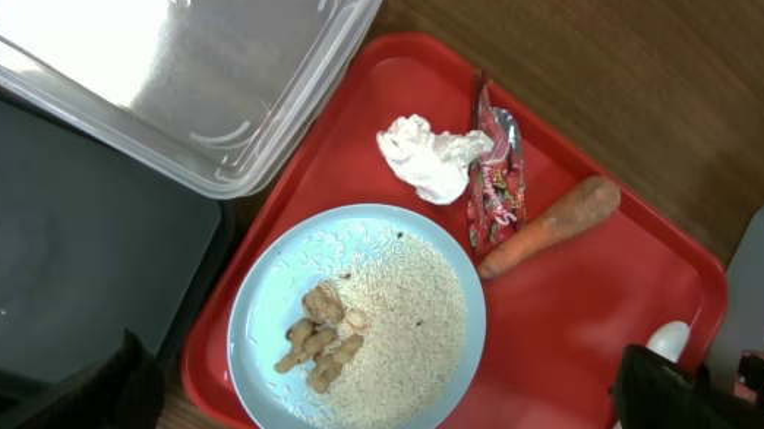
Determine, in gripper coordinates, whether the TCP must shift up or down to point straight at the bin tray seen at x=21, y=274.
Move the gripper down.
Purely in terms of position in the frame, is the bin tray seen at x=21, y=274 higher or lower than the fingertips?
In the frame, the bin tray seen at x=21, y=274 appears higher than the fingertips.
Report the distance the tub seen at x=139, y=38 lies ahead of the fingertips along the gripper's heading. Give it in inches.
9.4 in forward.
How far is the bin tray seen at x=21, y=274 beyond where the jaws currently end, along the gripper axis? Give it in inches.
Estimated 6.6 in.
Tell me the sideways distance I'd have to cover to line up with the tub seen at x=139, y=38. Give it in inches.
Something like 6.1 in to the left.
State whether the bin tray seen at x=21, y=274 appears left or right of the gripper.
Left, as far as I can tell.
